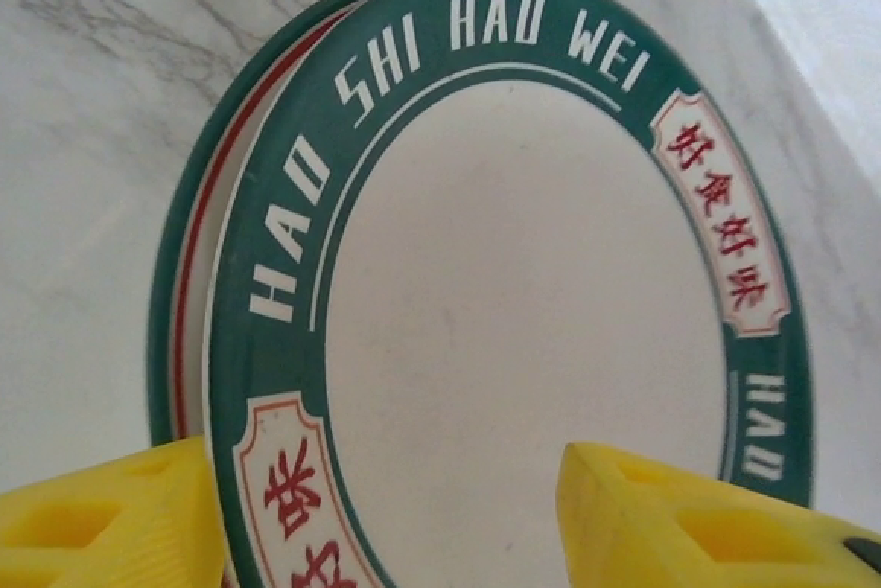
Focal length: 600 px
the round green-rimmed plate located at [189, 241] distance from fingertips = 53 mm
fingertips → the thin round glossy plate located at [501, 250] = 80 mm
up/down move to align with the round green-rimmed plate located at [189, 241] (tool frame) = 28 mm up
